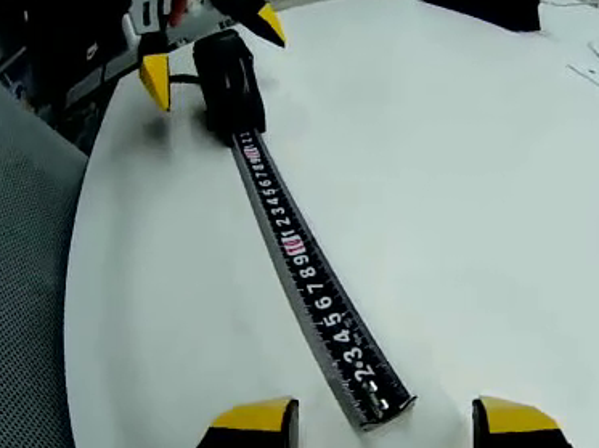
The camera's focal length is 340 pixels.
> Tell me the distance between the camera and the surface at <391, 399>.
Approx. 118 mm.
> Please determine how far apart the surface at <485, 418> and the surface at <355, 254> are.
Approx. 114 mm.
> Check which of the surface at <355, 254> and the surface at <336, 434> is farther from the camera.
The surface at <355, 254>.
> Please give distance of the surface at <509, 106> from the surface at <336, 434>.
Approx. 288 mm.
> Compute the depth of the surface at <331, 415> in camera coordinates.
Approx. 133 mm.
